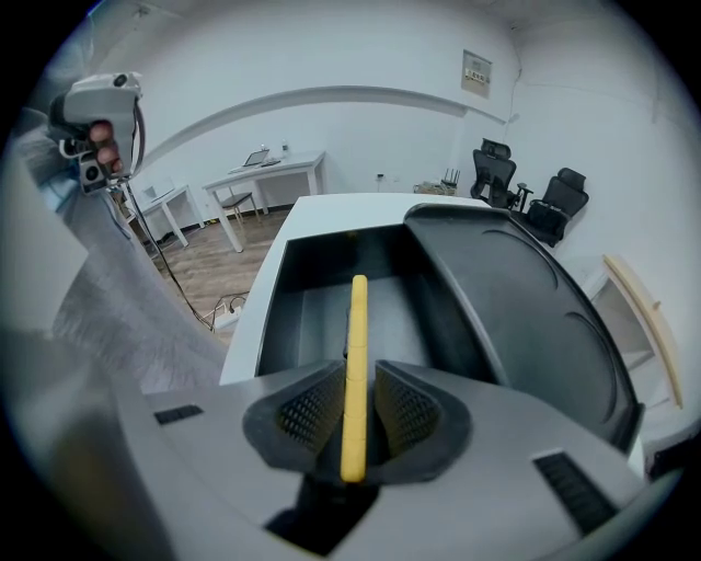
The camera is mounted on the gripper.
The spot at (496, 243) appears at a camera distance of 0.118 m.
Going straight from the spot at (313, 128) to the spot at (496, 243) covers 2.181 m.
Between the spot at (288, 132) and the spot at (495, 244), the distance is 2.253 m.
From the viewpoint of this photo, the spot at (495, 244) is 0.117 m away.
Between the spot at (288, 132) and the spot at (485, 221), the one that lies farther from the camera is the spot at (288, 132).
